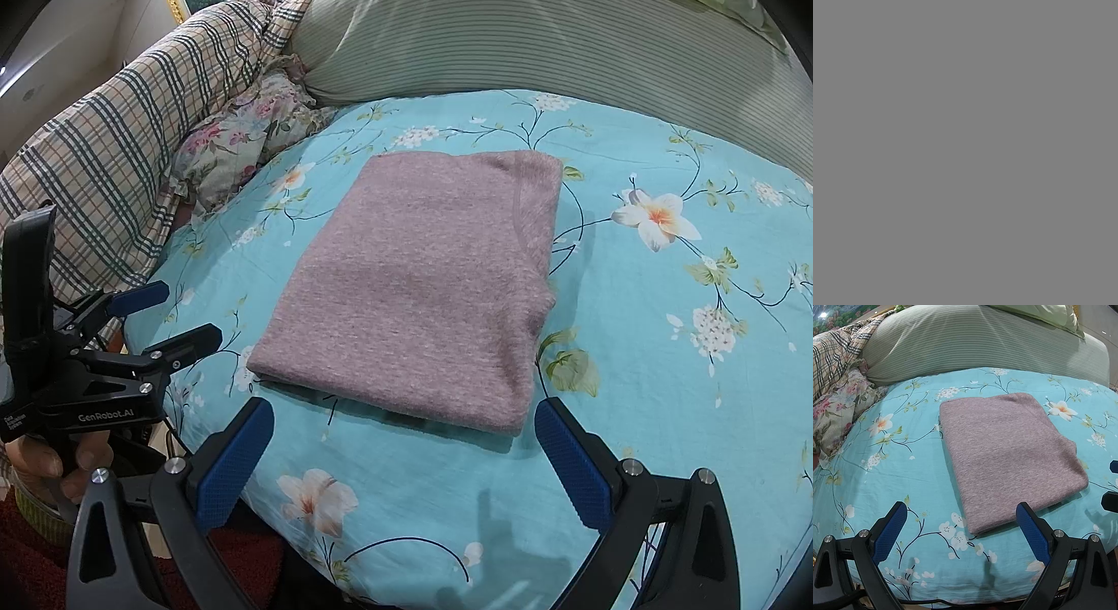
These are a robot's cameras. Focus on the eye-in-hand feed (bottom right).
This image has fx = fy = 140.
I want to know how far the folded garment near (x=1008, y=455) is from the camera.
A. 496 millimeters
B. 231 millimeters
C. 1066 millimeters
B
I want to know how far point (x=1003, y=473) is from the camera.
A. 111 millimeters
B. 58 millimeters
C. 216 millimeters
C
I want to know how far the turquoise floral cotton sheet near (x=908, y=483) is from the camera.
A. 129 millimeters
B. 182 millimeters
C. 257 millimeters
C
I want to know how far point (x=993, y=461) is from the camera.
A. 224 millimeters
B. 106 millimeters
A
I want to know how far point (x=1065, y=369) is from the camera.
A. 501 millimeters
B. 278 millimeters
A
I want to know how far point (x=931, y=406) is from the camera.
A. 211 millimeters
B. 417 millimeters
B
